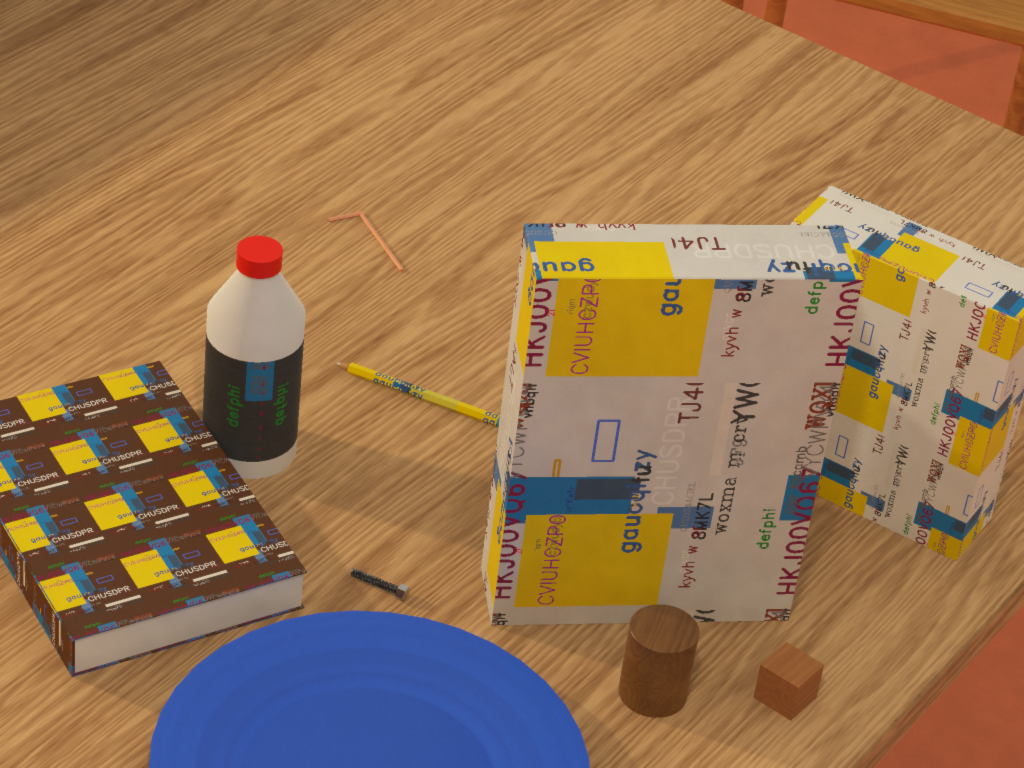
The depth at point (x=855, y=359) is 189 cm.
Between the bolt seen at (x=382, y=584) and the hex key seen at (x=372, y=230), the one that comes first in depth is the bolt.
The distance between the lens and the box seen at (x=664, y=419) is 174 cm.
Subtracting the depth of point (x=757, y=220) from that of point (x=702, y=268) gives -54 cm.
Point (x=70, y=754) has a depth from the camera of 171 cm.
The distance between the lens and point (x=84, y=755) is 171 cm.
